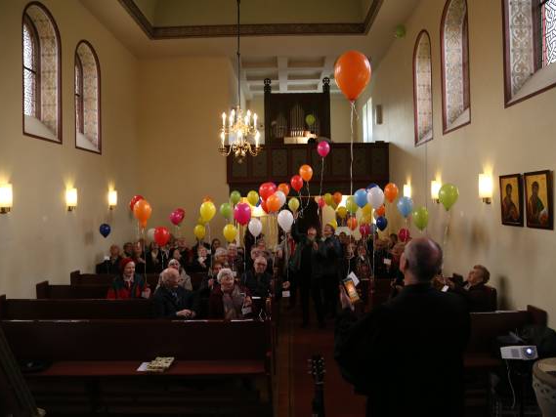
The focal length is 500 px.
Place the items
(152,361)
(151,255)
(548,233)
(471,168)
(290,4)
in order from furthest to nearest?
(290,4) > (151,255) > (471,168) > (548,233) > (152,361)

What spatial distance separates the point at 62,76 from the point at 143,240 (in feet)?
14.7

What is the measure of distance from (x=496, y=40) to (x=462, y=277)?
3.96m

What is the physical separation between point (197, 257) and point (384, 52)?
834 centimetres

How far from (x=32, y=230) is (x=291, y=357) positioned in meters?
4.99

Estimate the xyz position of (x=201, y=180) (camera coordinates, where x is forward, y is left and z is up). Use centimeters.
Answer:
(1486, 225, 84)

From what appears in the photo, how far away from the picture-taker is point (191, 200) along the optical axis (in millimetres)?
14926

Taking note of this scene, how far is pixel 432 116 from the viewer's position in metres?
10.6

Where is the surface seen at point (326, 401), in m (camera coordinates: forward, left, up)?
(5.69, -0.56, -2.20)

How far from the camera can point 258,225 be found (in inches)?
411

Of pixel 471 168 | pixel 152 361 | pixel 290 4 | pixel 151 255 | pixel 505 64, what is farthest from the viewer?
pixel 290 4

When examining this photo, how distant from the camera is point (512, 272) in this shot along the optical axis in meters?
6.93

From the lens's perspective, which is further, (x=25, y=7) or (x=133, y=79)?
(x=133, y=79)

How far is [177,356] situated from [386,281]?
4.50 m

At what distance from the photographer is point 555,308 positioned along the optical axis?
582cm

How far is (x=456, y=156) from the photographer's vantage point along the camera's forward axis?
9035 mm

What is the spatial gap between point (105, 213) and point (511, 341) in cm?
955

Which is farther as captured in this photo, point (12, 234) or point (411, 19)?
point (411, 19)

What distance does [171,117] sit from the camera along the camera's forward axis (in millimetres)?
14929

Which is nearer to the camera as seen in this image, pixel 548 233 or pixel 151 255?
pixel 548 233

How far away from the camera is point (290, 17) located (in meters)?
13.5

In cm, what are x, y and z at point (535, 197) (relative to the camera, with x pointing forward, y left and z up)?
(620, -323, 13)

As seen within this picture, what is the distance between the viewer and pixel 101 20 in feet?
39.4
